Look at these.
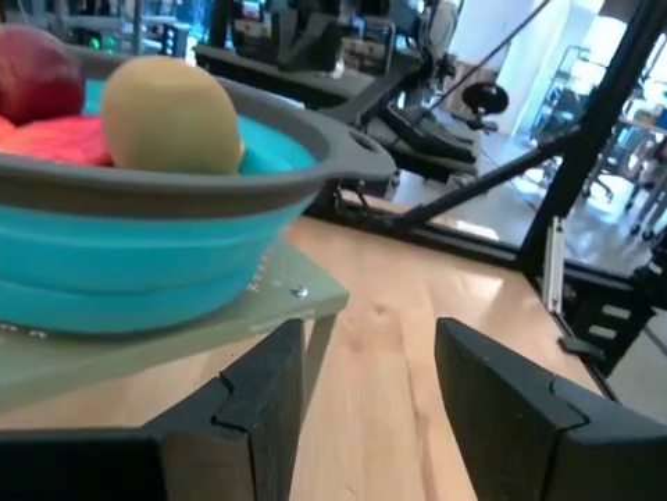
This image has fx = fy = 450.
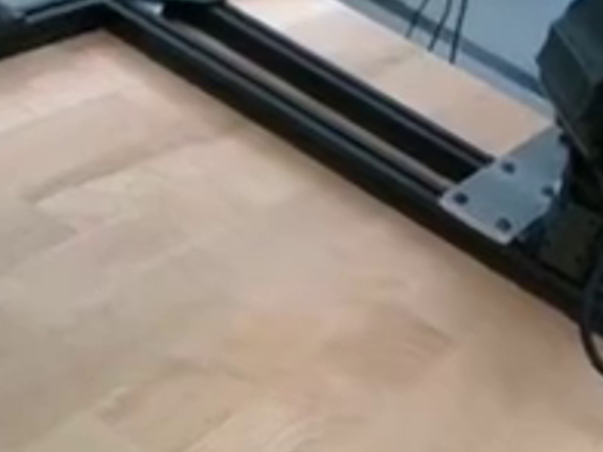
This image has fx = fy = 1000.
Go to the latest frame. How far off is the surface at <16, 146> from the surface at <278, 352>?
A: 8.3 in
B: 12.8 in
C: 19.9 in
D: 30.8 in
A
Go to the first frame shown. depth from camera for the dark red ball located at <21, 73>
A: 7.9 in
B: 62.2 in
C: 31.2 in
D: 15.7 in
A
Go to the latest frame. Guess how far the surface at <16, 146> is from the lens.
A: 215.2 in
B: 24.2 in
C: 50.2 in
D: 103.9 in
B
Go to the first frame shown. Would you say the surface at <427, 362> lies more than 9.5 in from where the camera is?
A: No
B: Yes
B
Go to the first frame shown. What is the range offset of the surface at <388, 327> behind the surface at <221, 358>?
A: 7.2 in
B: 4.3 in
B
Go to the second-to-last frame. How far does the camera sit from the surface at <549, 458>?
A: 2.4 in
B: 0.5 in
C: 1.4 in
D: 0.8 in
A
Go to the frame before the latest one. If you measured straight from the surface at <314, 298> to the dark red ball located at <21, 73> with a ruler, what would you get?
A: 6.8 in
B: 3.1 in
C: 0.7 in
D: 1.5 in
A
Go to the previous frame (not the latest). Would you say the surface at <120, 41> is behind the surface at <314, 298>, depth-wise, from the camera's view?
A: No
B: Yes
B
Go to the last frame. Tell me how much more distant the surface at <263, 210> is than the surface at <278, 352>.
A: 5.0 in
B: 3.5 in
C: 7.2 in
B
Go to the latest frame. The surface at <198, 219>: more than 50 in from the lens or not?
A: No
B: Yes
A
